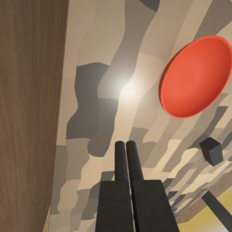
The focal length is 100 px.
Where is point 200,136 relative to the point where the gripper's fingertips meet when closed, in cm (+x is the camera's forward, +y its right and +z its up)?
(17.9, 24.6, -2.7)

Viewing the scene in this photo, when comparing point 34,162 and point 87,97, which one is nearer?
point 87,97

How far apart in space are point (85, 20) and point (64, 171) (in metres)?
0.31

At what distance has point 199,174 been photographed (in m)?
0.44

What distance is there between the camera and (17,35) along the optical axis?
0.12 metres

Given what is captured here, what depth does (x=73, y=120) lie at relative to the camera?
200mm

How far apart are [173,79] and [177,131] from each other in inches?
5.93

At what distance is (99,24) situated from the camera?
0.14 m

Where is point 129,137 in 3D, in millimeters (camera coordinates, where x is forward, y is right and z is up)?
(252, 33, -54)

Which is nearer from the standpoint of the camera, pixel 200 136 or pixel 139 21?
pixel 139 21

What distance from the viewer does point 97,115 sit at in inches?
8.07

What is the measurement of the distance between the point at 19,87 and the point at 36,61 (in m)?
0.06

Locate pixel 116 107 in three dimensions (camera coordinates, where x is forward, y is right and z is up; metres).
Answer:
(0.207, 0.001, 0.016)

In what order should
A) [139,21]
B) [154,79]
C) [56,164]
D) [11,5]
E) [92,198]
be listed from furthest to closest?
[92,198], [56,164], [154,79], [139,21], [11,5]

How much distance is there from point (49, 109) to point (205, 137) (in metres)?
0.48

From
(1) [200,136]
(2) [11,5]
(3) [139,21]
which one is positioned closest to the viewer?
(2) [11,5]

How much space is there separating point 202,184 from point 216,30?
0.62 m

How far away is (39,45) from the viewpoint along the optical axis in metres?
0.17

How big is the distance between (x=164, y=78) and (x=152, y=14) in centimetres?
9.5

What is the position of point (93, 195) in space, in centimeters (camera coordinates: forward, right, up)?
(33.7, -7.3, -26.4)

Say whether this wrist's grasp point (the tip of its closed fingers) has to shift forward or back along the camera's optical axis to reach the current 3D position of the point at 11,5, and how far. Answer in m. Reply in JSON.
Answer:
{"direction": "back", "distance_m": 0.031}

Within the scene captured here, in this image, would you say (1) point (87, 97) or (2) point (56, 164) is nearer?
(1) point (87, 97)

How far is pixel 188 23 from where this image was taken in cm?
16.5

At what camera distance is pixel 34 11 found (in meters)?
0.14

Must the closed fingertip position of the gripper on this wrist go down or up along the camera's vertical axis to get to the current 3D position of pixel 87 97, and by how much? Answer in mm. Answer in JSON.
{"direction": "up", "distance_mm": 70}

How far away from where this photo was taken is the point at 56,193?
11.41 inches

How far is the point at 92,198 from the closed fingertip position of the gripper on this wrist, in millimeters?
334
